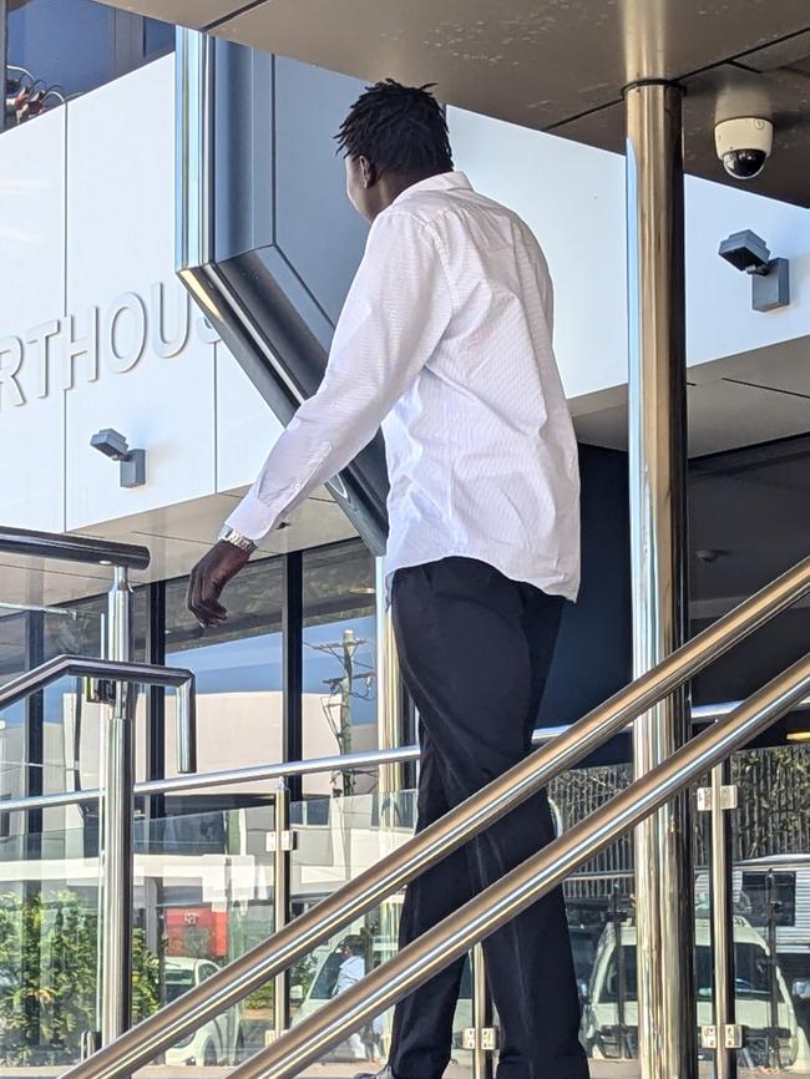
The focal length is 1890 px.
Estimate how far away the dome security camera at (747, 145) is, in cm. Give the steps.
Edges: (744, 116), (744, 180)
Actual span: about 13.6 cm
Apparent span = 180 - 116 = 64 px
Distance from the camera = focal length * actual span / apparent span = 1890 * 13.6 / 64 = 401.6 cm
